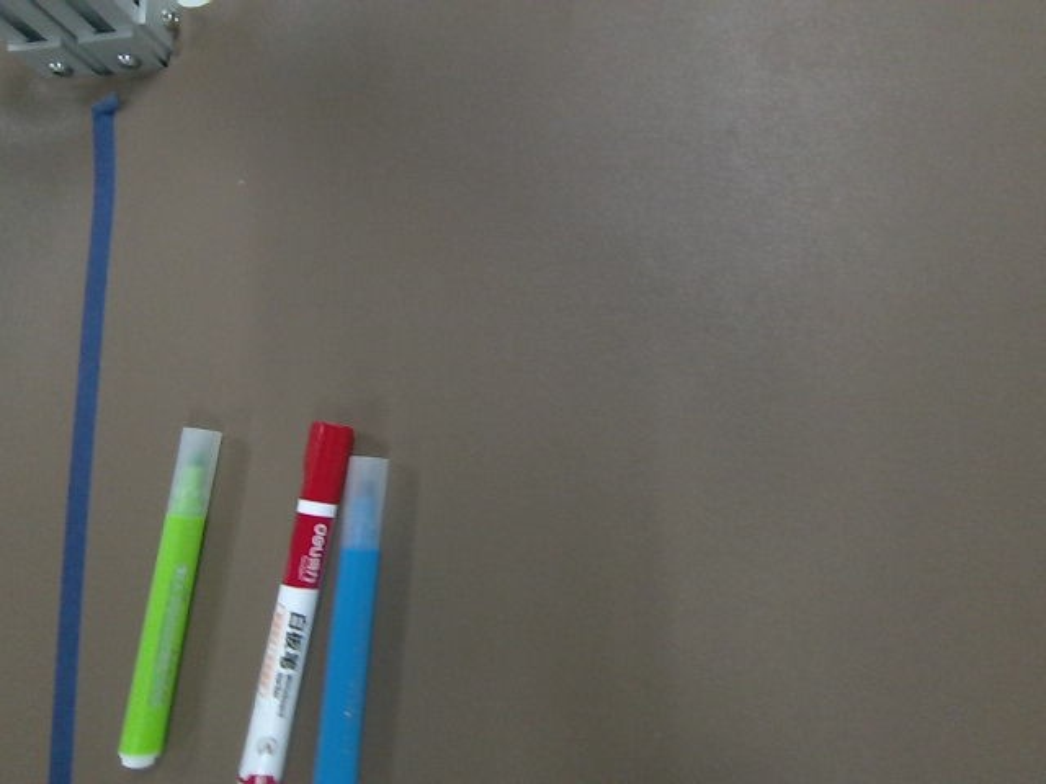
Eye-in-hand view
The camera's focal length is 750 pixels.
The lime green pen at (x=143, y=735) is how far from the blue pen at (x=350, y=621)? Report lengths in cm. 9.3 centimetres
To pick up the red cap at (x=329, y=449), how wide is it across? Report lengths in cm. 1.6 centimetres
Give me the longest visible dimension of the red cap at (x=329, y=449). Report lengths in cm. 3.0 centimetres
What distance is the red cap at (x=329, y=449) from the camera at? Report lengths in cm. 29.3 centimetres
